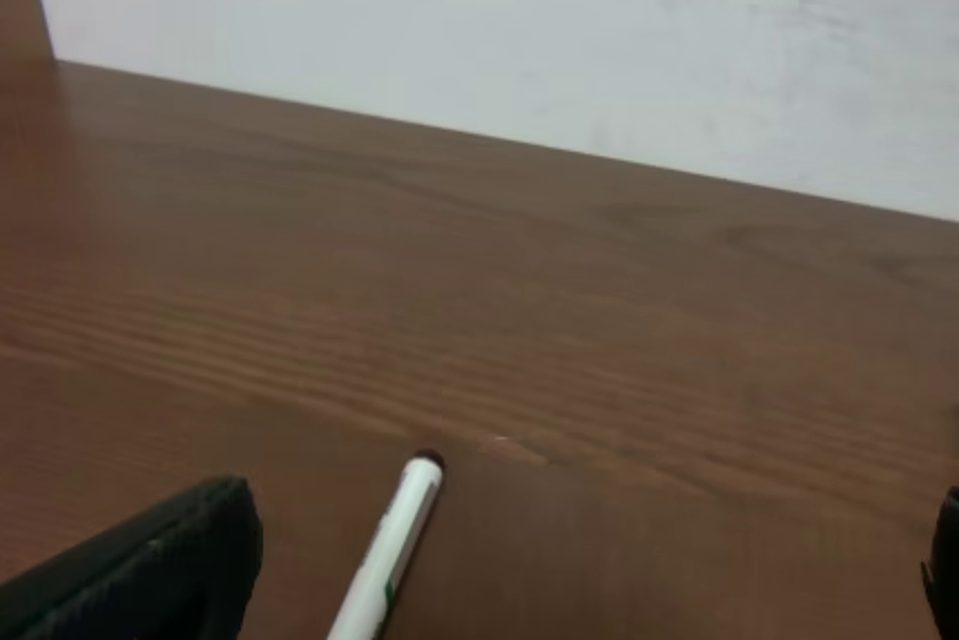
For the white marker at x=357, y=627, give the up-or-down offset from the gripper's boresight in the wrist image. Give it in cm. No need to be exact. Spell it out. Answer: fourteen centimetres down
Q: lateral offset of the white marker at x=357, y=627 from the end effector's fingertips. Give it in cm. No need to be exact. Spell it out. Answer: eight centimetres to the left
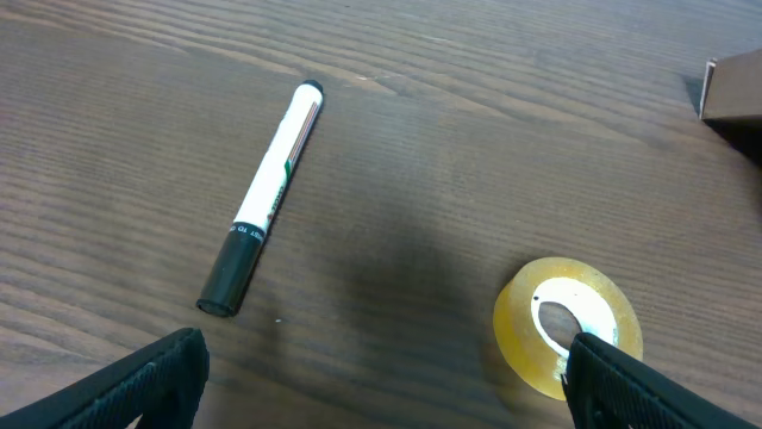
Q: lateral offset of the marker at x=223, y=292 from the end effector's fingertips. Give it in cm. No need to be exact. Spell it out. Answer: six centimetres to the left
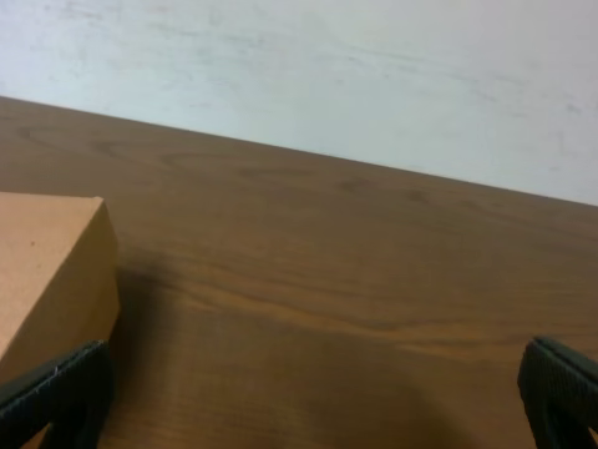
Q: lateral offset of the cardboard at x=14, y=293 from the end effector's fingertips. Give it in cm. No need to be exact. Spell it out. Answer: thirteen centimetres to the left
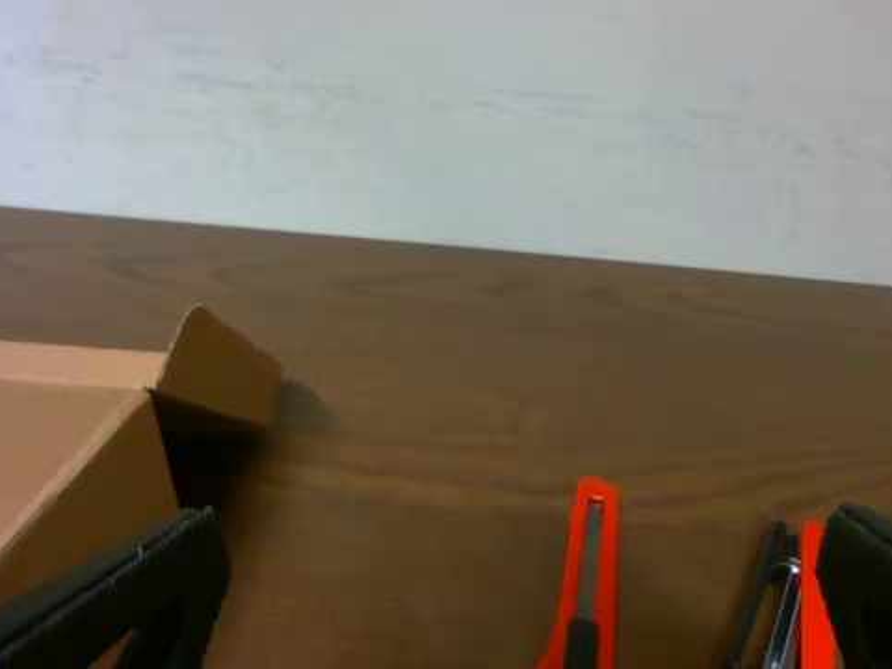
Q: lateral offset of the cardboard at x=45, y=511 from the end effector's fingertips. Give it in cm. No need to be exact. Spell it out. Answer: fourteen centimetres to the left
